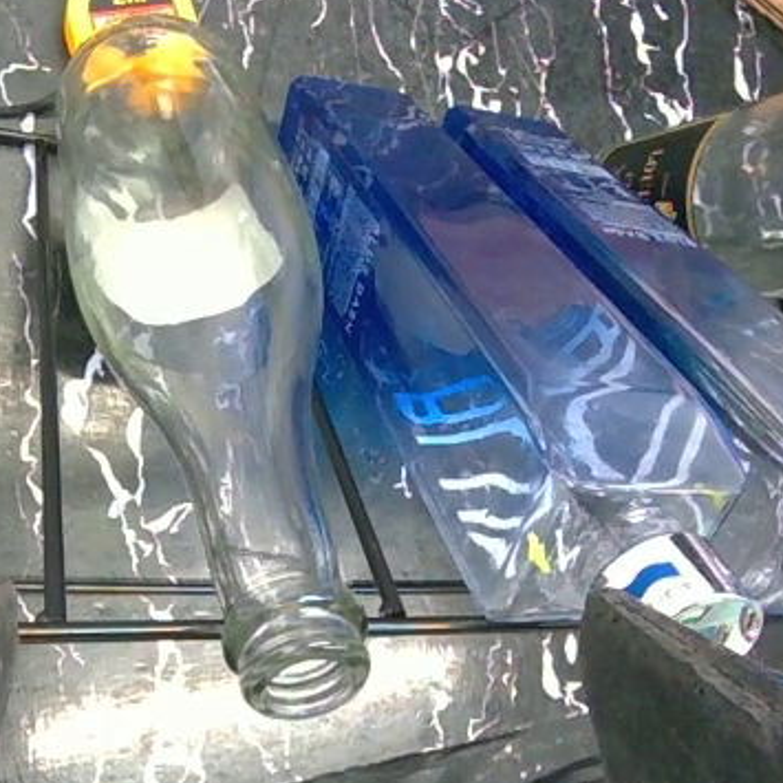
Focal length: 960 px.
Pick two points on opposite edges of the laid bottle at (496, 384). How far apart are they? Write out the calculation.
True size ~ 7.5 cm
Edge pixels: (405, 455), (605, 300)
Size in pixels = sqrt((605 - 405)**2 + (455 - 300)**2) = 253 px
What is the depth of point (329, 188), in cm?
36.7
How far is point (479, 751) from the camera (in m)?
0.482
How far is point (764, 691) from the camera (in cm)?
9.7
